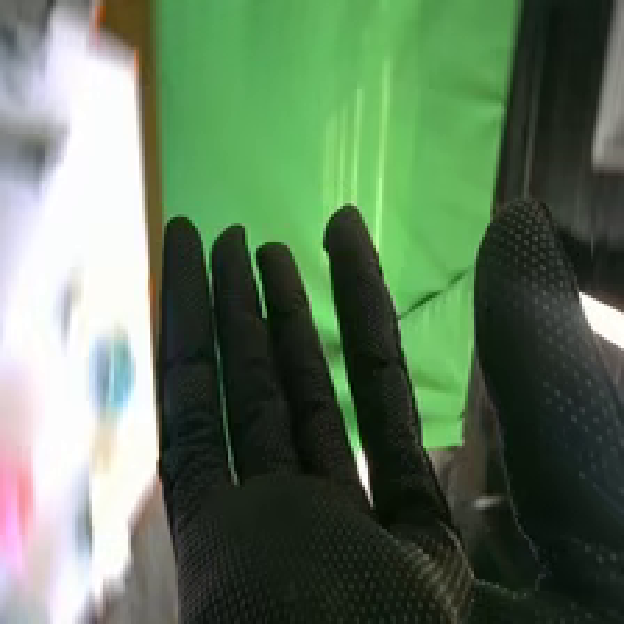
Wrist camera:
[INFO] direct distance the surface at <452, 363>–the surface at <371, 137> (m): 0.68
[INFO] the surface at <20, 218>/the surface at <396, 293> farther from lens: surface at <396, 293>
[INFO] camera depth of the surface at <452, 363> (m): 1.43
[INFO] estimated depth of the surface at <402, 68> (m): 1.24
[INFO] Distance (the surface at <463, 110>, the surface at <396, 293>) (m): 0.50
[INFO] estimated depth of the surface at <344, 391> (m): 1.39
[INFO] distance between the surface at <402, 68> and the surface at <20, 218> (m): 1.27
